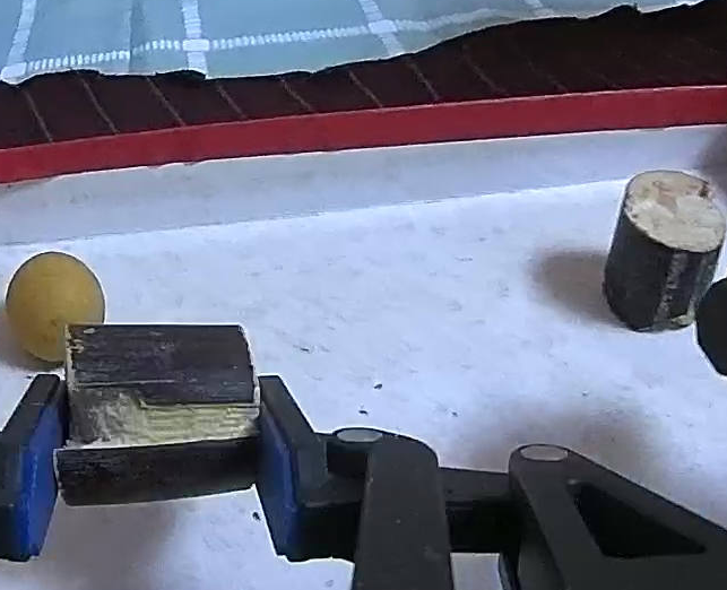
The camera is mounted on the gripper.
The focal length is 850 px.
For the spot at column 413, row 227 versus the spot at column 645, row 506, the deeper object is the spot at column 413, row 227.
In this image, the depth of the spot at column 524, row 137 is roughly 28 cm.
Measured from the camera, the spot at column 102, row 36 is 39 cm away.
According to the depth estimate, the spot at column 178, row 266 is 26 cm from the camera.
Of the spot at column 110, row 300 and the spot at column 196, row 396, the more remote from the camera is the spot at column 110, row 300.
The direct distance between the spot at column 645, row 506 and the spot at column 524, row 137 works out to 21 cm.
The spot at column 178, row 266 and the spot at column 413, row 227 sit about 8 cm from each other.
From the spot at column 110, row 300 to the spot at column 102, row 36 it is 20 cm.
